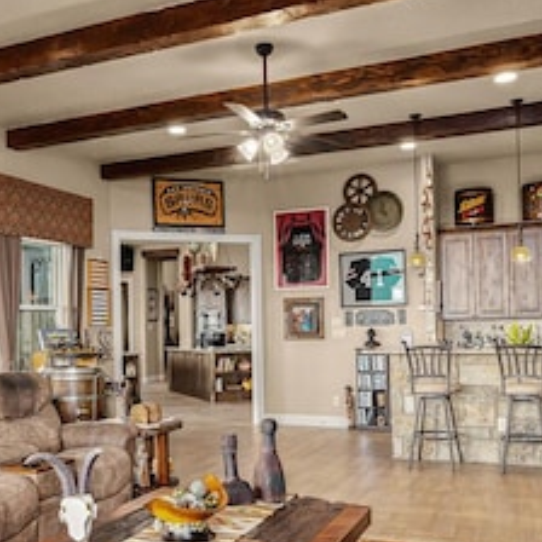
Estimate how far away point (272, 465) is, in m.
2.998
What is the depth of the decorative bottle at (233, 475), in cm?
298.8
